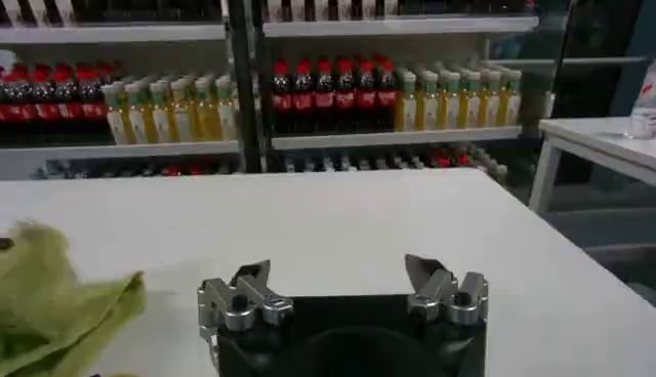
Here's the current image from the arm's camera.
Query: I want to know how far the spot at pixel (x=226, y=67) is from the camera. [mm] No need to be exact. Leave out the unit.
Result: 1327
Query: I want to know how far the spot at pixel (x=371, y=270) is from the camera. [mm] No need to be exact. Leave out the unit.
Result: 388
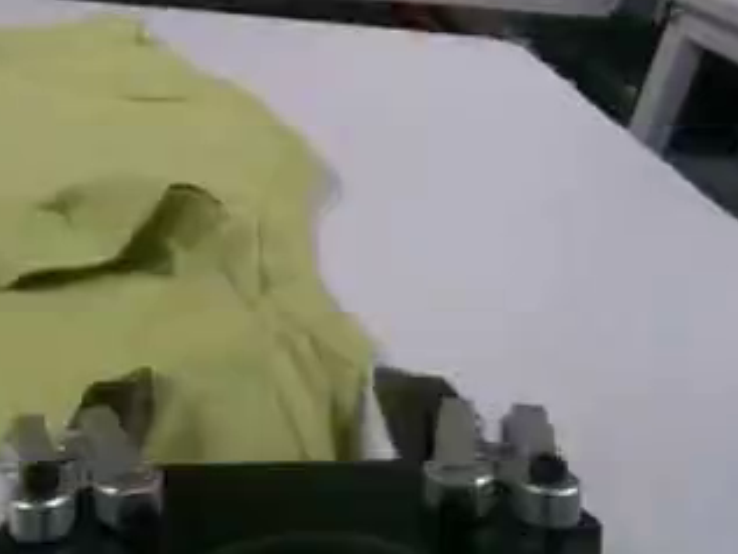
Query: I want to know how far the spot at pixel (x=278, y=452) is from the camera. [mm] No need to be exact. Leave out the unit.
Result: 208
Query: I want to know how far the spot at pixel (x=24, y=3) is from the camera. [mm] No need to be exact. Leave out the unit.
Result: 520
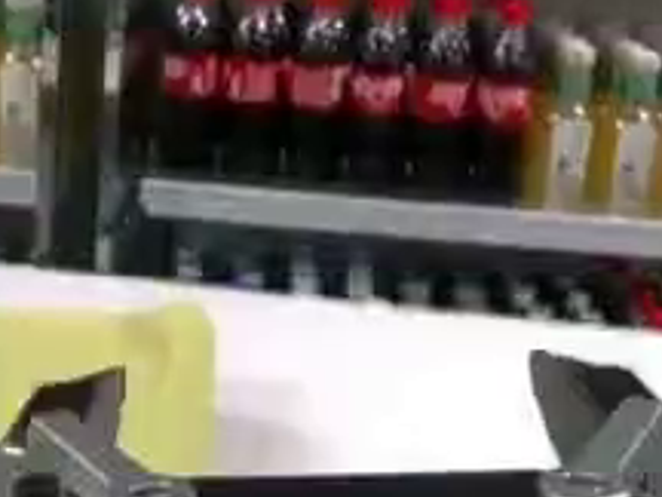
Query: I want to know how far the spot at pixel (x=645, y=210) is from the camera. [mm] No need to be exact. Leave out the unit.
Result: 1165
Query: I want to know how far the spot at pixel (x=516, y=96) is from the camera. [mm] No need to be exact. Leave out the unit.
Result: 1124
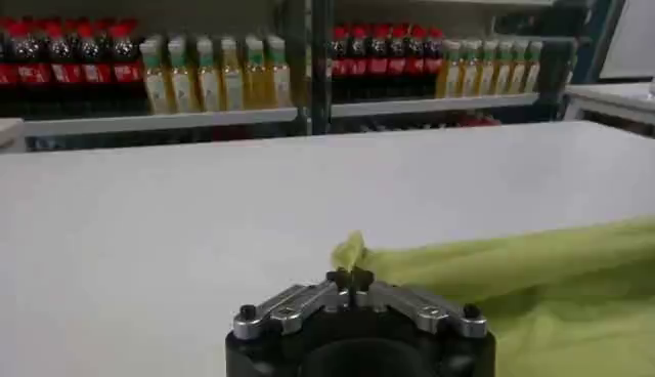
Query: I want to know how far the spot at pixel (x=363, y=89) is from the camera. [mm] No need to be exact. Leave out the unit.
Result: 1151
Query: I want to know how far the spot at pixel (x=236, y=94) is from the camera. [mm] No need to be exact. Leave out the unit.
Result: 1023
